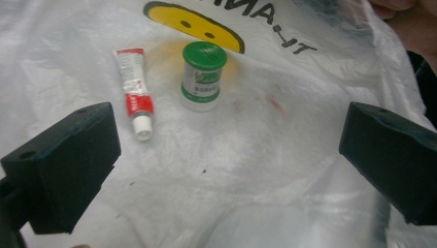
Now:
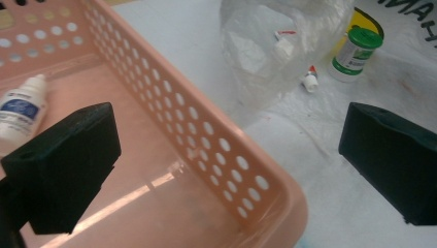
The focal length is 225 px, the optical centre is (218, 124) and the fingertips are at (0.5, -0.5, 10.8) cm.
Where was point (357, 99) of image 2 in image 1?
[213, 135]
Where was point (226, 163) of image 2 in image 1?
out of view
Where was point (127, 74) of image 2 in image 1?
out of view
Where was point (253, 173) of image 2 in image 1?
out of view
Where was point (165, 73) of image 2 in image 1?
out of view
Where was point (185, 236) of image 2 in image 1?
out of view
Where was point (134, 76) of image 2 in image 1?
out of view
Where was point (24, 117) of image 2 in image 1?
out of view
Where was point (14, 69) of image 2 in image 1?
out of view
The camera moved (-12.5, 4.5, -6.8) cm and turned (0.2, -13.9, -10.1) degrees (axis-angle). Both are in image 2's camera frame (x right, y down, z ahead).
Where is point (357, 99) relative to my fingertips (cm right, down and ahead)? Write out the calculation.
Match in image 1: (213, 135)
Lens distortion: small
Without the rotation = (213, 135) rotated by (-0.2, 13.9, 10.1) degrees = (266, 140)
Parallax in x = 266 − 357 = -91 px
Pixels from centre = 266 − 218 = 48 px
Depth = (focal length × move right − pixels from centre × move ahead) / parallax = (225 × (-12.5) − 48 × (-6.8)) / (-91) = (-2812.5 − (-326.4)) / (-91) = -2486.1 / (-91) = 27.3 cm
Right of the camera = (x − centre x) × depth / focal length = (357 − 218) × 27.3 / 225 = 16.9 cm
Down from the camera = (y − centre y) × depth / focal length = (99 − 124) × 27.3 / 225 = -3.0 cm
Offset = (right, down, depth) − fingertips = (16.9, -3.0, 27.3) − (0.5, -0.5, 10.8) = (16.4, -2.5, 16.5) cm
Would closing now pinch that exact spot? no
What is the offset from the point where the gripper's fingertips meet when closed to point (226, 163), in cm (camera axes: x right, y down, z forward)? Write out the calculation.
Match in image 1: out of view, so can't triangulate
Estimated depth ≈ 14.1 cm
Right of the camera = (x − centre x) × depth / focal length = (226 − 218) × 14.1 / 225 = 0.5 cm
Down from the camera = (y − centre y) × depth / focal length = (163 − 124) × 14.1 / 225 = 2.4 cm
Offset = (right, down, depth) − fingertips = (0.5, 2.4, 14.1) − (0.5, -0.5, 10.8) = (0.0, 2.9, 3.3) cm
Would closing now pinch that exact spot? no
